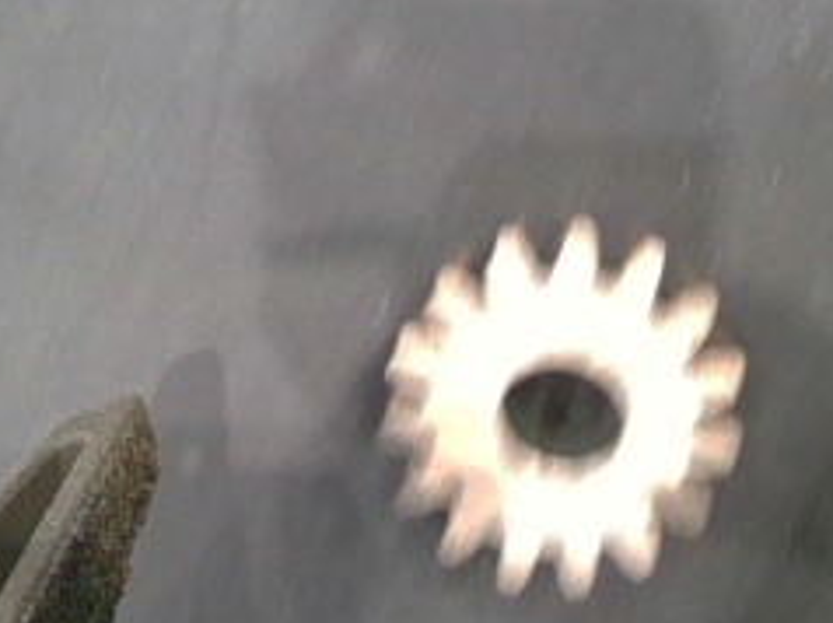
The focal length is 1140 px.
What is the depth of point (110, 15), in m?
0.14
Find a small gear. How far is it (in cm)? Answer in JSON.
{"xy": [565, 337], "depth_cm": 13.5}
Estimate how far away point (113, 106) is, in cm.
14.6
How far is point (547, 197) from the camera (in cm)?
14.6
